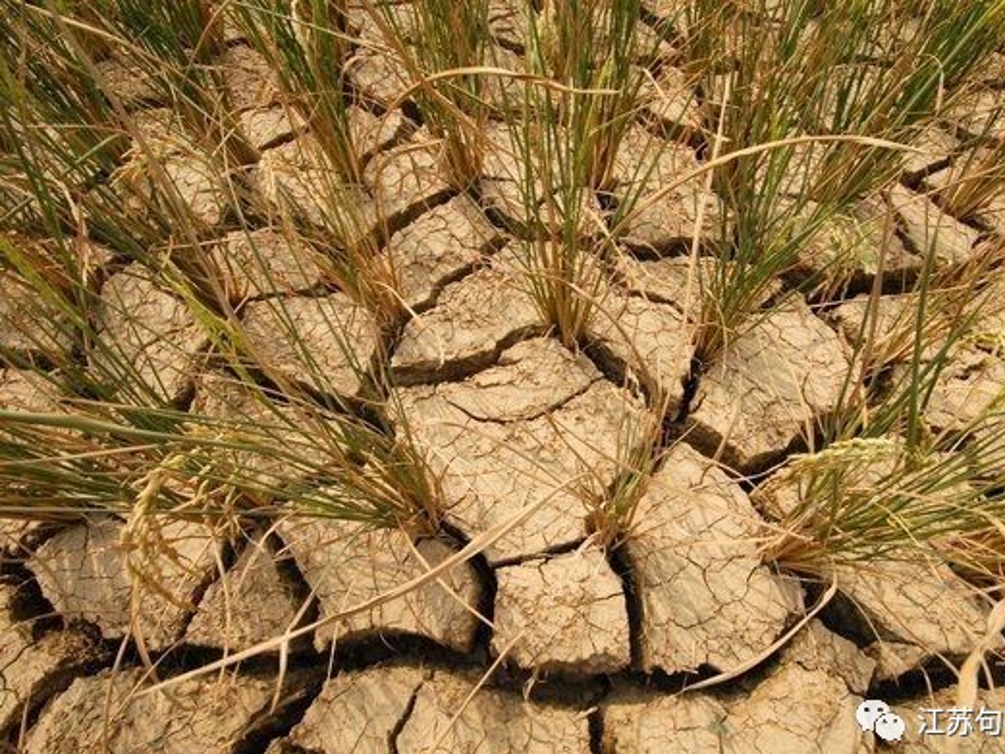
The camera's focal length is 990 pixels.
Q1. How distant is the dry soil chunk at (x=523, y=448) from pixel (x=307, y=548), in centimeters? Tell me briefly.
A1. roughly 19.1 cm

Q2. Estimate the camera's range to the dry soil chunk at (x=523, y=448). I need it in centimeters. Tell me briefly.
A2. It's roughly 83.0 cm from the lens.

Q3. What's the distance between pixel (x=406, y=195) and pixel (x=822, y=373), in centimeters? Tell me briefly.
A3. Best guess: 42.6 cm.

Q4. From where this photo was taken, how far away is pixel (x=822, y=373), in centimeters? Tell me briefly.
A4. Approximately 89.6 cm.

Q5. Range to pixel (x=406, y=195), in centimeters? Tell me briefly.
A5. The depth is 94.7 cm.

